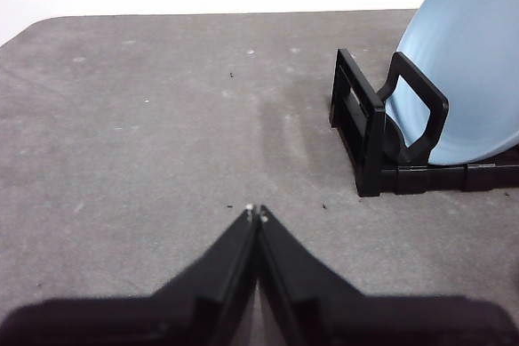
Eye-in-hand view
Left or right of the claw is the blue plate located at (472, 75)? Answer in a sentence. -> The blue plate located at (472, 75) is positioned to the gripper's right.
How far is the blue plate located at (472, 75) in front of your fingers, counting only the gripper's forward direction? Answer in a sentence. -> Moving straight along its axis, the tool tip reaches the level of the blue plate located at (472, 75) after 22.8 centimetres.
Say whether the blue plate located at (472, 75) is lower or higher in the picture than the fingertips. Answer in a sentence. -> The blue plate located at (472, 75) is higher in the picture.
